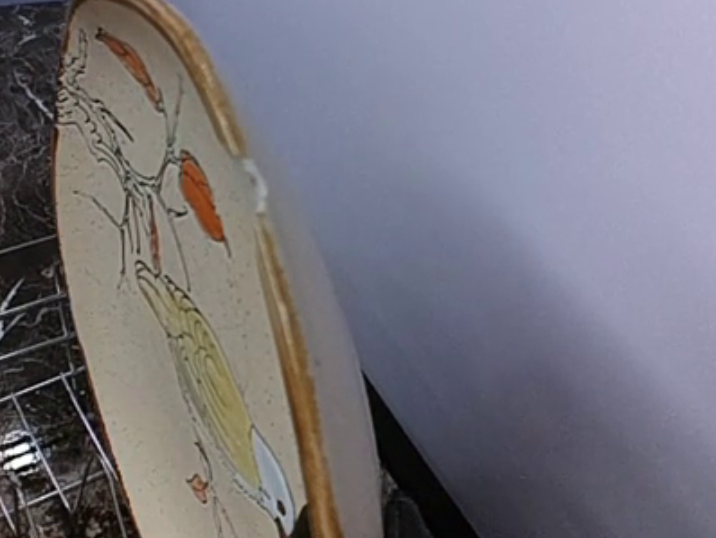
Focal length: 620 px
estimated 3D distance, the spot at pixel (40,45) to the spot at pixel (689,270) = 64.3 cm
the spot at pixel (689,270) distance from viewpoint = 21.7 cm
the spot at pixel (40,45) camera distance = 57.7 cm
